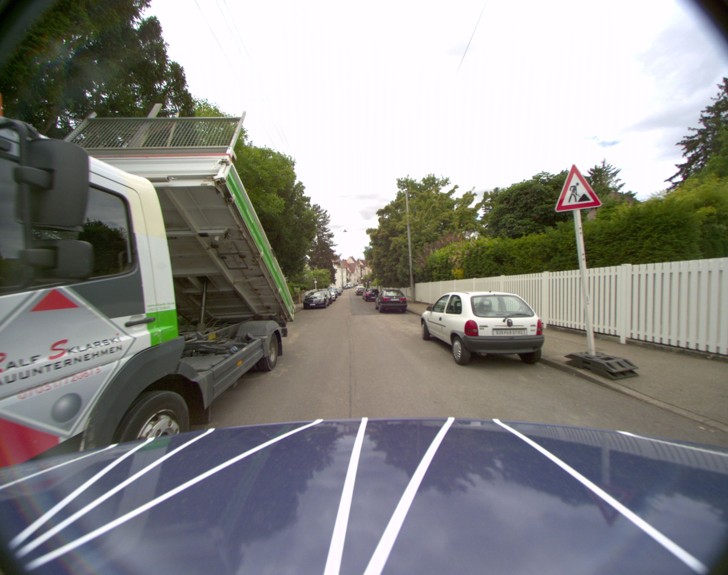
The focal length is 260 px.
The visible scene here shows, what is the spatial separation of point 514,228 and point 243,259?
43.5 ft

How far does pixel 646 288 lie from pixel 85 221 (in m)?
8.25

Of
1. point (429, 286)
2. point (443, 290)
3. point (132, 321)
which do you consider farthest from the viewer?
point (429, 286)

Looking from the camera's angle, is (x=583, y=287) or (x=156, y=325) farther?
(x=583, y=287)

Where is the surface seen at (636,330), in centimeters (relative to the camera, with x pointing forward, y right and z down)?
(514, 545, 81)

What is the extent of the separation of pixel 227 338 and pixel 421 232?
60.1ft

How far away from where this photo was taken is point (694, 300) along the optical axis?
425 centimetres

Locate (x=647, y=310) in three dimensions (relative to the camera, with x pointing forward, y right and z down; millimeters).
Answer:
(4945, 5452, 382)

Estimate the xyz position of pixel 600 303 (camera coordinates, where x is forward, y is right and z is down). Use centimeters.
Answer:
(585, 539, 30)

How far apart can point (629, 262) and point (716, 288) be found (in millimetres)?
1885

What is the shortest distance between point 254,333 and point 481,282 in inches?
376

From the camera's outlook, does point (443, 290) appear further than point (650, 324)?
Yes

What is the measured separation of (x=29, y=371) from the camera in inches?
51.3

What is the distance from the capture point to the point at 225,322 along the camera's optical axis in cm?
590

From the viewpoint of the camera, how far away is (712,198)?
22418 mm

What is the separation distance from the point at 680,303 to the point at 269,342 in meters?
7.34

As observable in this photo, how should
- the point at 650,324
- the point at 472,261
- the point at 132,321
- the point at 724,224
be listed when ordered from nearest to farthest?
the point at 132,321 < the point at 650,324 < the point at 472,261 < the point at 724,224

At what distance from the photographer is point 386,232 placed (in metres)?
25.7

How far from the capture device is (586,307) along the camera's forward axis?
20.5 feet

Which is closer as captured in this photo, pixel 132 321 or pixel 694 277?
pixel 132 321

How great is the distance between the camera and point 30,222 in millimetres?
1104

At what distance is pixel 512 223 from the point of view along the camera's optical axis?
1258cm

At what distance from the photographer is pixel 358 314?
630 inches
